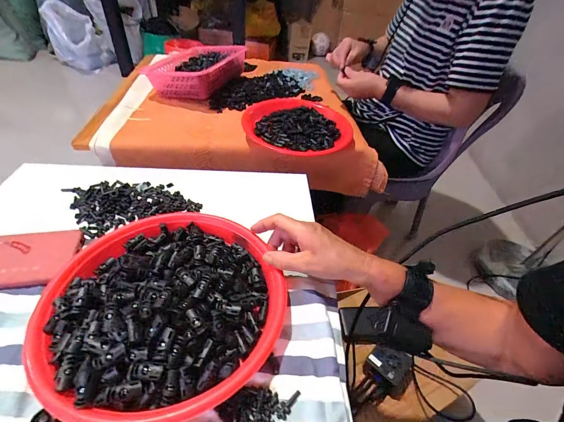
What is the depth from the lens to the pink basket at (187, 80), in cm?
89.5
